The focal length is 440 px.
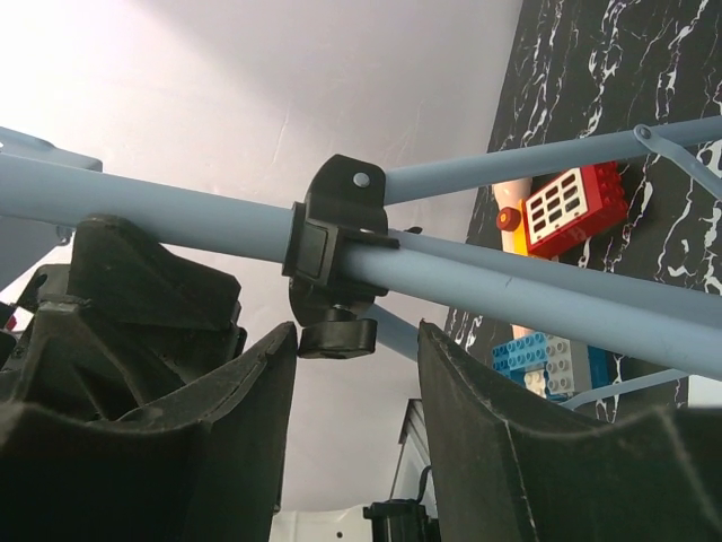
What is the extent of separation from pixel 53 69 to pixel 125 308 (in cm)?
66.7

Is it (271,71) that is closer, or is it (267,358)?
(267,358)

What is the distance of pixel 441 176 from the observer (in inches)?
7.90

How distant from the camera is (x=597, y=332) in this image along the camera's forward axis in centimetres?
13.0

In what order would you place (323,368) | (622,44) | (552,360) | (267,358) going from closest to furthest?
(267,358) < (552,360) < (622,44) < (323,368)

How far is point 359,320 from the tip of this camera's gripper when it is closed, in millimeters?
5

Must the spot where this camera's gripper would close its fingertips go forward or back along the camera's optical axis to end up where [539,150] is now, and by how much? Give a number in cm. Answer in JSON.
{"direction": "forward", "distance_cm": 7.1}

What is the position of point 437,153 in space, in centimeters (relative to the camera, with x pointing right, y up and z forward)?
(12.8, 20.8, 75.1)

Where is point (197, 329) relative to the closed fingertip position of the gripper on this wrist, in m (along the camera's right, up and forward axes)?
(-0.065, -0.002, 0.029)

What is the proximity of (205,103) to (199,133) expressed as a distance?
0.154ft

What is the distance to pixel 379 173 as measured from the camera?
0.580 ft

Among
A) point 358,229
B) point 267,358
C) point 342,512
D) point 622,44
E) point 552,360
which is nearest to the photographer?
point 267,358

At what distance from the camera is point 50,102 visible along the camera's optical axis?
63.7cm

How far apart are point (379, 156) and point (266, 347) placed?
25.91 inches

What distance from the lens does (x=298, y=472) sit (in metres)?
0.83

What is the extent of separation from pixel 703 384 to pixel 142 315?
358 millimetres

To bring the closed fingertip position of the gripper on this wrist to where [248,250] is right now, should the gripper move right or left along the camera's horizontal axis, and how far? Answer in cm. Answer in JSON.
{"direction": "left", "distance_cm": 3.9}

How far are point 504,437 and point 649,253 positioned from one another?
1.263ft

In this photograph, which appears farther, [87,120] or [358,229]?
[87,120]

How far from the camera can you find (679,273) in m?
0.34

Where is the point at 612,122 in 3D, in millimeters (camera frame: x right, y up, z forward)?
(252, 154, 441)

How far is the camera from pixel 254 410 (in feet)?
0.29

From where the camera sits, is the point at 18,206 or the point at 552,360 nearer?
the point at 18,206

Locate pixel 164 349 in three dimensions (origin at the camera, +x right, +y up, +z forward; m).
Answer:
(-0.081, -0.030, 0.181)

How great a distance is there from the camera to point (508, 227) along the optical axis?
49.6 centimetres

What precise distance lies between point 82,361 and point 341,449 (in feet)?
2.48

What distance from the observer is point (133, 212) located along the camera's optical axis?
153 mm
